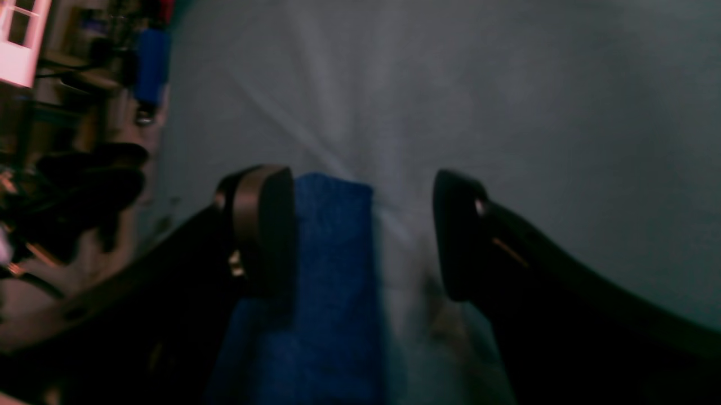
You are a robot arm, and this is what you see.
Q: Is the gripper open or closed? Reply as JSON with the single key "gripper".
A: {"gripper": "open"}
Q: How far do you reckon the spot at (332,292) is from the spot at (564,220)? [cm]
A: 10.6cm
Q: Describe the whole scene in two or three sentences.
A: Two gripper fingers reach in from the bottom of the view, with a piece of dark blue cloth near them. Behind them is a broad, greyish surface with faint creases. Blurry clutter, including a bright blue object, fills the left side.
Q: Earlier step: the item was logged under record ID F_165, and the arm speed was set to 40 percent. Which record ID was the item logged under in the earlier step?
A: Record ID F_165
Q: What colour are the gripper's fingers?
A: The gripper's fingers are black.
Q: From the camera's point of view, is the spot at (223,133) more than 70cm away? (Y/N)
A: N
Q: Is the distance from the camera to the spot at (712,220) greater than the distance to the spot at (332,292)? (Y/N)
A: N
